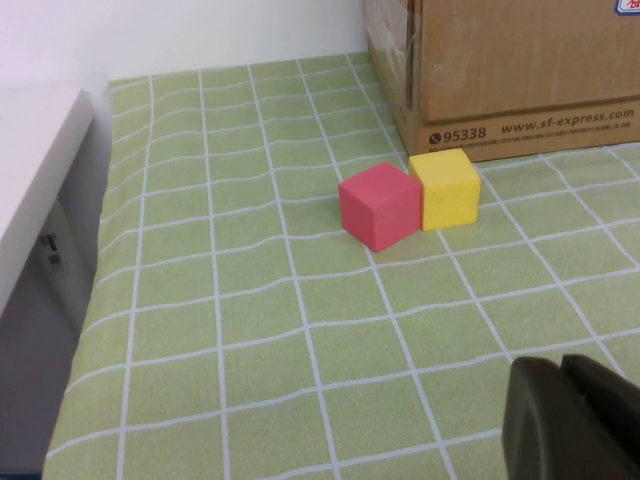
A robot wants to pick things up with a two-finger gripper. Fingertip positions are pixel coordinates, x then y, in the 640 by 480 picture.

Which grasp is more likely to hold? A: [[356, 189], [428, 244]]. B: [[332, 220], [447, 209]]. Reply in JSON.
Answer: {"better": "A", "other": "finger_hits_object"}

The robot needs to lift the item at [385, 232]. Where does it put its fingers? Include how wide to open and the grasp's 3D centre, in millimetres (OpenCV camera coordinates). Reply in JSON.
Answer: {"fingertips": [[337, 206], [378, 255]], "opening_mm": 58, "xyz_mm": [26, -12, 387]}

